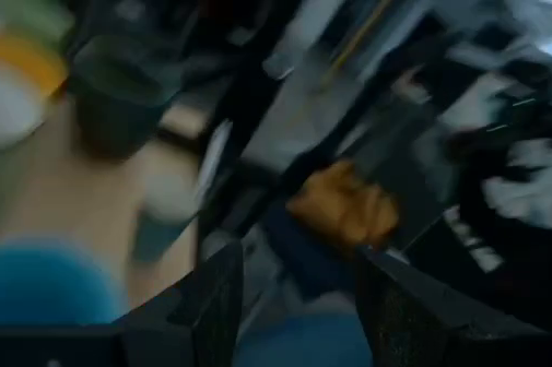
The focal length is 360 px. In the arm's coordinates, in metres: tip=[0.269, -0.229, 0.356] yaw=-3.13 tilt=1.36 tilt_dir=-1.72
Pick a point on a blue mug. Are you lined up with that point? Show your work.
Blue mug: pixel (16, 285)
Spot straight below the gripper: below the picture
Offset right in the picture ≈ -0.081 m
Offset up in the picture ≈ 0.052 m
Picture right, in the arm's axes = (cos(yaw), sin(yaw)) = (cos(-3.13), sin(-3.13)) = (-1.000, -0.012)
Picture up, in the arm's axes = (-sin(yaw), cos(yaw)) = (0.012, -1.000)
Move = offset right × picture right + offset up × picture up = -0.081 × (-1.000, -0.012) + 0.052 × (0.012, -1.000) = (0.082, -0.051) m
Target = tip + move = (0.269, -0.229) + (0.082, -0.051) = (0.351, -0.280) m
Distance to move = √(0.082² + (-0.051)²) = 0.097 m
Lined up (within 0.02 m)? 0.097 ≥ 0.02, so no
